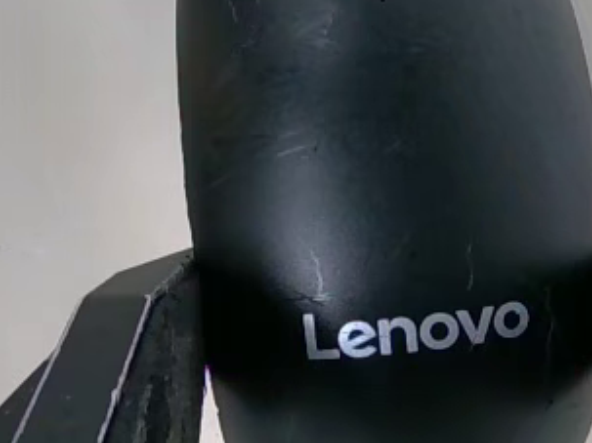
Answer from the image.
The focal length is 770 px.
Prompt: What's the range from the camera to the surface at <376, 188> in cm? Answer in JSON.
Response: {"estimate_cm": 8.6}

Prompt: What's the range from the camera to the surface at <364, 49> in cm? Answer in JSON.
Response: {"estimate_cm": 9.1}

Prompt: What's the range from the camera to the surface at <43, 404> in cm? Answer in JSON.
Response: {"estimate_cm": 6.3}

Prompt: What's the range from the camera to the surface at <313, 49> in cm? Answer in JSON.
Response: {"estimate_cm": 9.2}

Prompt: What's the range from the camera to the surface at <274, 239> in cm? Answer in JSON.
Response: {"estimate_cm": 8.7}

